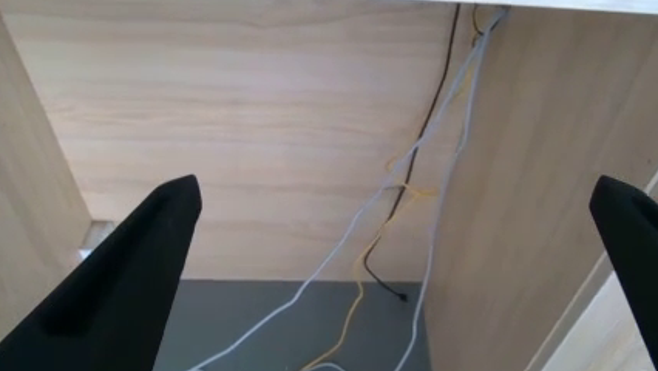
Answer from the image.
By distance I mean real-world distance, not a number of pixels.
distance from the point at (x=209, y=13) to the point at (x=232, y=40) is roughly 2 inches
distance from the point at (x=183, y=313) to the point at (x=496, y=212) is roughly 31 inches
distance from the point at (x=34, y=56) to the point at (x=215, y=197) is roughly 15 inches
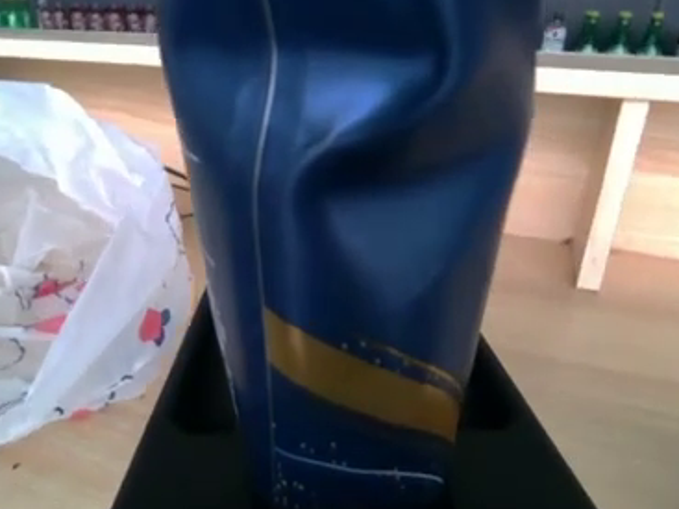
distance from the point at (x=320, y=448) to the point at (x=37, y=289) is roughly 18 inches
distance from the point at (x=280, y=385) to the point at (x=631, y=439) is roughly 14 inches
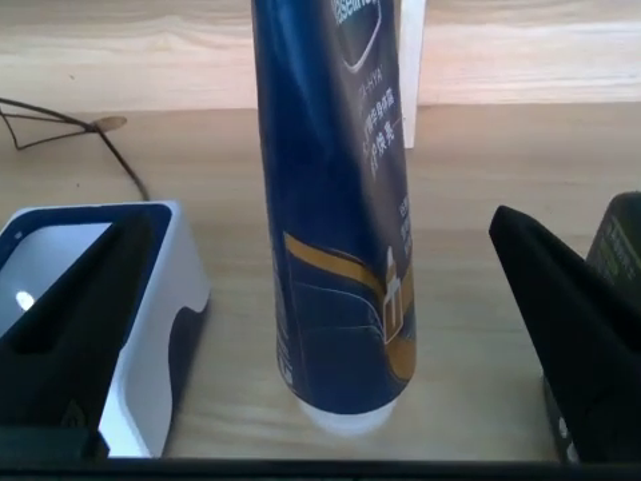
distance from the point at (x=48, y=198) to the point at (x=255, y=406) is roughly 12 inches
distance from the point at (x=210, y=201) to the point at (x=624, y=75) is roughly 15 inches
